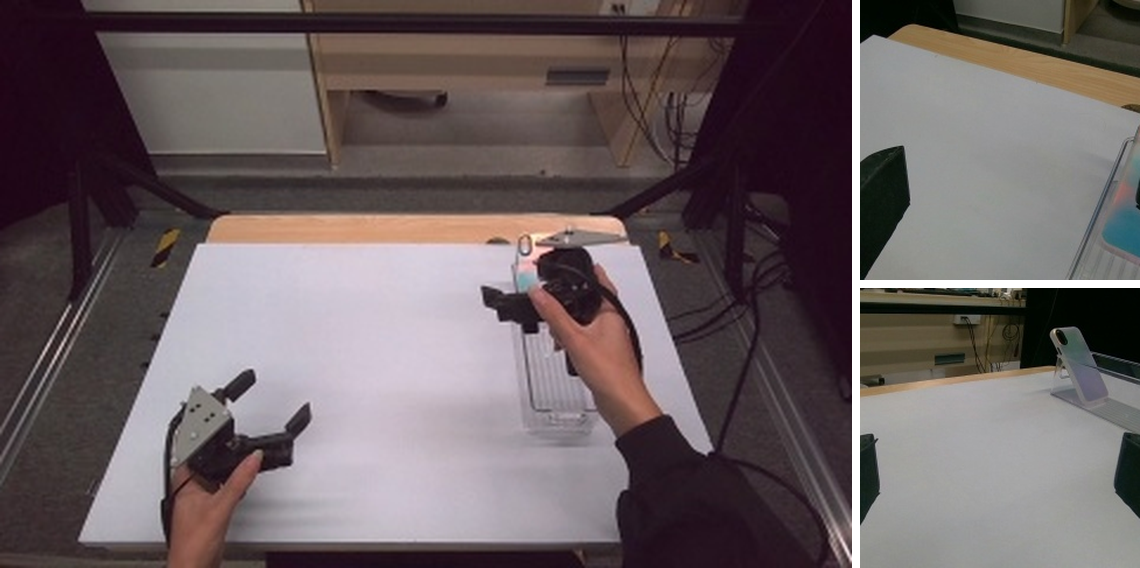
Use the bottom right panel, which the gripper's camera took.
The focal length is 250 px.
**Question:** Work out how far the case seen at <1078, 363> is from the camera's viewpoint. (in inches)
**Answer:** I'd estimate 17.7 inches.

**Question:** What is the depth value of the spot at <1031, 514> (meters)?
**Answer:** Roughly 0.218 meters from the viewpoint.

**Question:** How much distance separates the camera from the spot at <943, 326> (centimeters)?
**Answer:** Depth: 142.0 centimeters.

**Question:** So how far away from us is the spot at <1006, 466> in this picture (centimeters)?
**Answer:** Somewhere near 27.4 centimeters.

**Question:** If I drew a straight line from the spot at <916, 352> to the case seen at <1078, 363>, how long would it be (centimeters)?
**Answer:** That's roughly 117.4 centimeters.

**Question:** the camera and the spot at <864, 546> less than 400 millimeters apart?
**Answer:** Yes.

